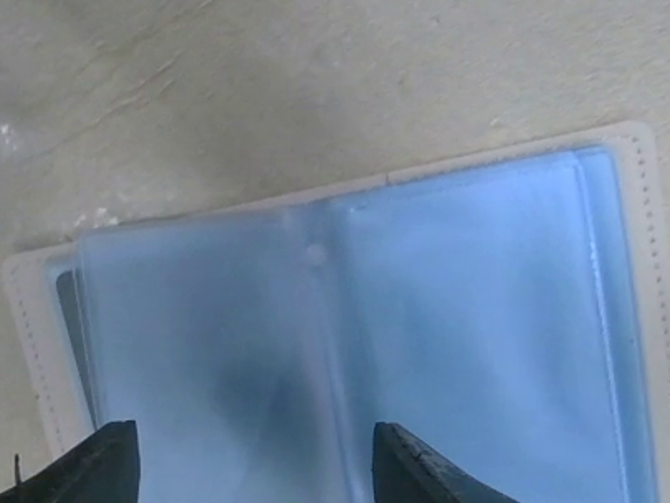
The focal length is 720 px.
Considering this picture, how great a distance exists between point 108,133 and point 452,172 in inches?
3.35

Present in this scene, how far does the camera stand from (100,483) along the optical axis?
10.1 cm

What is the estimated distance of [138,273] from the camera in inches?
7.18

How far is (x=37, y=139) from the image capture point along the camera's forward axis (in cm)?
18.1

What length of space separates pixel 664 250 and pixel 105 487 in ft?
0.43

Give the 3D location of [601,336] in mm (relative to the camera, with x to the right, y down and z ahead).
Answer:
(62, 20, 174)

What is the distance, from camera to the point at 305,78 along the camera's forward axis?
0.17 metres

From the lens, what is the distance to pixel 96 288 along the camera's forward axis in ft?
0.60

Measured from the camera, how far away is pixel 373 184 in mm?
174

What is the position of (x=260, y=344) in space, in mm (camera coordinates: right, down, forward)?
(-19, 24, 180)

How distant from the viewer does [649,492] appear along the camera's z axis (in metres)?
0.18

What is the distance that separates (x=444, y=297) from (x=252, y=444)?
6.2cm

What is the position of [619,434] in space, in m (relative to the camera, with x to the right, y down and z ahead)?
(0.067, 0.044, 0.175)

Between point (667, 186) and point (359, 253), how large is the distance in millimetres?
70

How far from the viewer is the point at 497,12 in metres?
0.17

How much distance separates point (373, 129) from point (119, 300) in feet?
0.25

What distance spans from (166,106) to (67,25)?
0.105 feet

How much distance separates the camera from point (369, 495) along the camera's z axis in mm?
181
